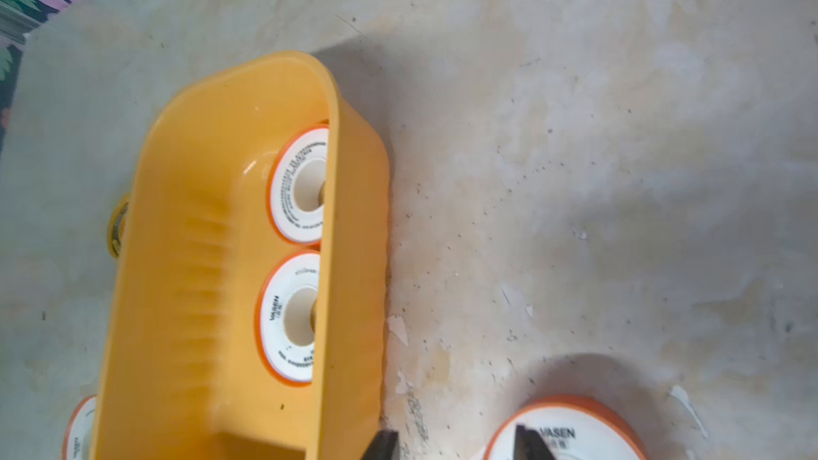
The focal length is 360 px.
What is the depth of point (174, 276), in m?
0.23
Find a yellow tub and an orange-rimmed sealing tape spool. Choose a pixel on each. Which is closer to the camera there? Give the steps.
Yellow tub: pixel (225, 455), depth ≈ 24.3 cm
Orange-rimmed sealing tape spool: pixel (595, 446), depth ≈ 14.4 cm
Comparison: 14.4 < 24.3
Closer: orange-rimmed sealing tape spool
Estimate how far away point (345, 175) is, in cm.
16.9
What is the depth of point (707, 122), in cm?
16.4
